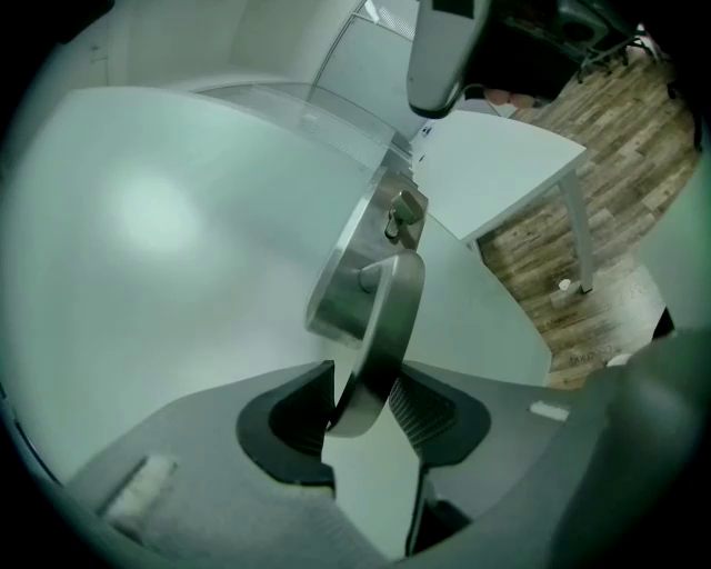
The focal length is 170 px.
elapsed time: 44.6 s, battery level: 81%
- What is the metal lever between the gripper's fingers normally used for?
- It is normally used for opening and closing a door.
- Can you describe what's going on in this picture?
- A two-fingered gripper is closing around the metal lever handle of a frosted glass door, with a white table and wood-look flooring in the background.
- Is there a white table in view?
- Yes, there is.
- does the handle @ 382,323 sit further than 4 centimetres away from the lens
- Yes
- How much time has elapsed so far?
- The elapsed time is 44.6 s.
